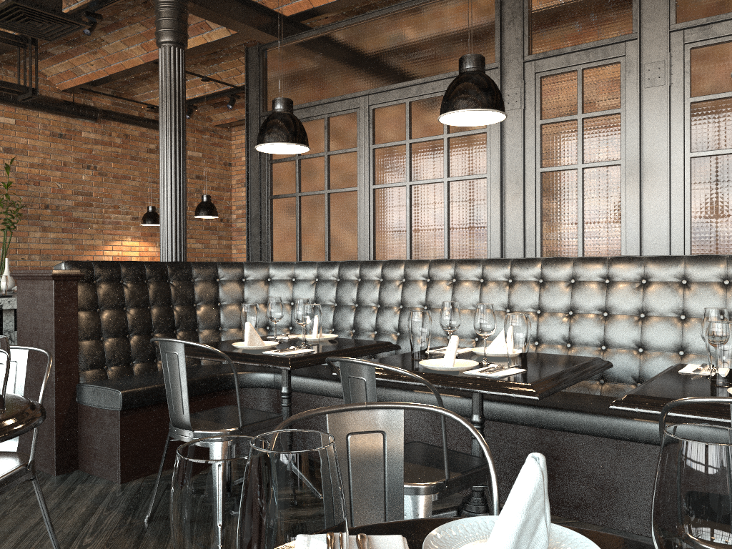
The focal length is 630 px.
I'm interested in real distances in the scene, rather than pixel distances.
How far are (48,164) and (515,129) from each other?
21.1 feet

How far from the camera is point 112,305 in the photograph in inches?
154

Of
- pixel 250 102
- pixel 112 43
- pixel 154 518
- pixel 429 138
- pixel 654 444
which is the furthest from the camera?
pixel 112 43

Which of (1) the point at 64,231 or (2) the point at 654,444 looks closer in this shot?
(2) the point at 654,444

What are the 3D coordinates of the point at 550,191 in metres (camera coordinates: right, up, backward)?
(1.15, 0.52, -3.97)

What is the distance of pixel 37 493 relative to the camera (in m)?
2.40

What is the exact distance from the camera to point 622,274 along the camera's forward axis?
10.7 ft

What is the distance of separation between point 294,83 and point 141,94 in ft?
15.1

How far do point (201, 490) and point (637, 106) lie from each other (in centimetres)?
366

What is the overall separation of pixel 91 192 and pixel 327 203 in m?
4.95

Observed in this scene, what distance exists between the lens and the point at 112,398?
342 cm

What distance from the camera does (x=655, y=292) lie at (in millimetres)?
3162

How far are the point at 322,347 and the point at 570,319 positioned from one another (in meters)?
1.34

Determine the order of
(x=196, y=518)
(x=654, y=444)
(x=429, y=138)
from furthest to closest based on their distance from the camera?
(x=429, y=138)
(x=654, y=444)
(x=196, y=518)

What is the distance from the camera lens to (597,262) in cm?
336

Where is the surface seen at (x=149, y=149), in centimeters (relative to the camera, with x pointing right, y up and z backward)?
(-317, 184, -930)

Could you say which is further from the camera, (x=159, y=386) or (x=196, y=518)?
(x=159, y=386)

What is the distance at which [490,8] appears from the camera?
4.20 meters

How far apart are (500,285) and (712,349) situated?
5.39ft

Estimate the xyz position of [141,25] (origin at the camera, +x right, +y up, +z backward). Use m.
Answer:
(-2.30, 2.56, -6.52)

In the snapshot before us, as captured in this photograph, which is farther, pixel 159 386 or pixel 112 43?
pixel 112 43

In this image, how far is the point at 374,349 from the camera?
3.24 meters

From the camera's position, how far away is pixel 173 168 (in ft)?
15.9
